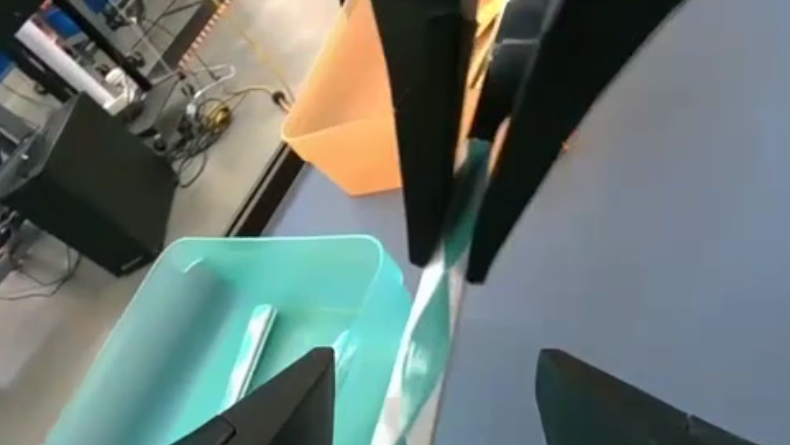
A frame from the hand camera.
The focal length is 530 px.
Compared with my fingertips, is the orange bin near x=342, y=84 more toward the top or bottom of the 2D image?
top

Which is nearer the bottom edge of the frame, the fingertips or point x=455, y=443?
point x=455, y=443

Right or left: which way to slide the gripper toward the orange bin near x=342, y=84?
left

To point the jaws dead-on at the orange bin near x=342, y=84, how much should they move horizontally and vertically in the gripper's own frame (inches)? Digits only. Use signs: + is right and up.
(-1.9, 2.2)

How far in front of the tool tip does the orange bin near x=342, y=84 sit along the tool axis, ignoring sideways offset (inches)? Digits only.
13.3

